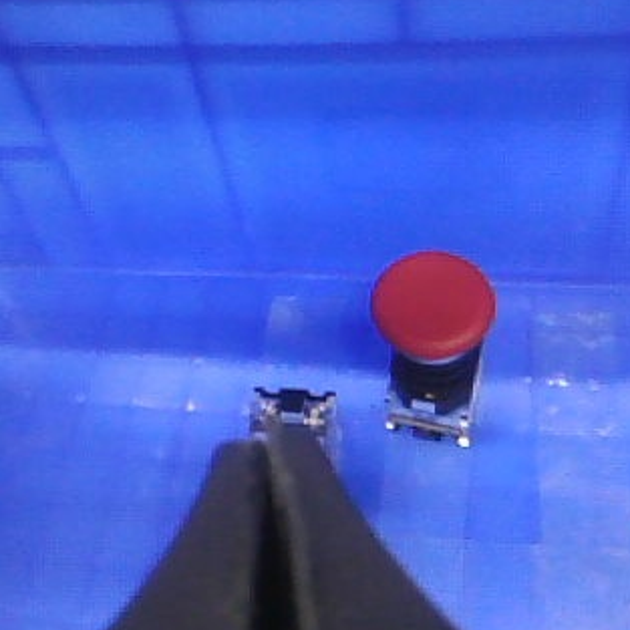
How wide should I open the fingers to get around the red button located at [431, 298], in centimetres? 3.7
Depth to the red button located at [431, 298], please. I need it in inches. 12.2
